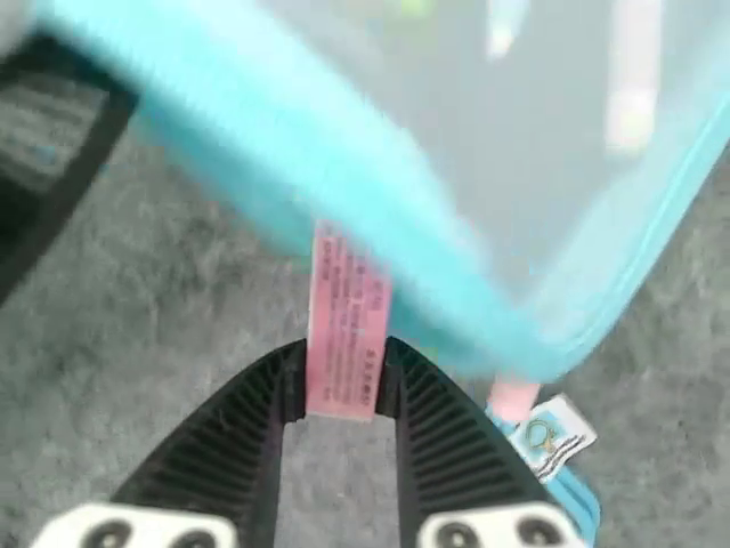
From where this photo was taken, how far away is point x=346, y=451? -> 21.1 cm
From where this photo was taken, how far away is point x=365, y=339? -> 12.2 cm
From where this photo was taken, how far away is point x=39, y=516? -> 21.6 cm
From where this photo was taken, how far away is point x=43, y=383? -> 20.0 cm
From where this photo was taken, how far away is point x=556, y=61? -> 17.4 cm
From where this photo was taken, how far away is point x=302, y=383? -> 12.0 cm
